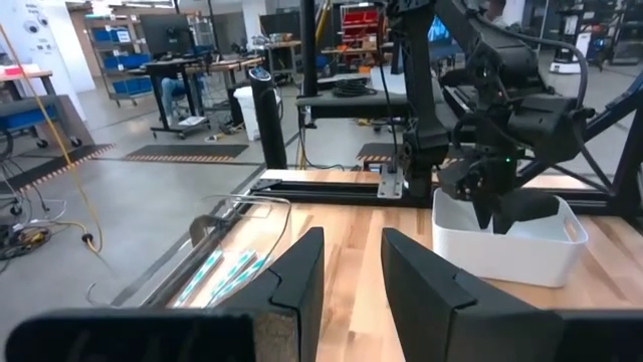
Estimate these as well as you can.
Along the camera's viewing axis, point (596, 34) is 182.4 in out.
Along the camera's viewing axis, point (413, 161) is 25.1 in out.
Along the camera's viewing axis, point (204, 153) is 149.5 in out.
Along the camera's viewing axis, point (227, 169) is 129.8 in out.
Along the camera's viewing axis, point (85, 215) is 103.0 in out.
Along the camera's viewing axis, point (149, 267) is 77.4 in out.
